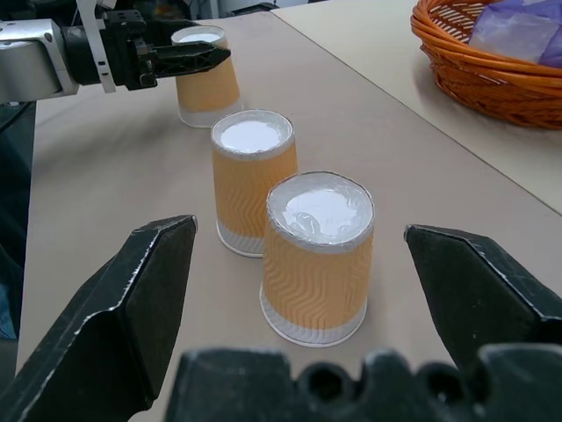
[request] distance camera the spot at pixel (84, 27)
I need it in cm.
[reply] ~28.8 cm.
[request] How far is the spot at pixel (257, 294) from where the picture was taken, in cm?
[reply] ~23.6 cm.
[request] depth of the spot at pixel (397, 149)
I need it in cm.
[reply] ~34.8 cm.
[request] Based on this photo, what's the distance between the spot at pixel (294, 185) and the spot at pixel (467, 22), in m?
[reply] ~0.464 m.
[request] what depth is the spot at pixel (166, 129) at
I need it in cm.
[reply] ~38.3 cm.
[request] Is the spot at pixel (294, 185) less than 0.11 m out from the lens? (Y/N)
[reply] N.
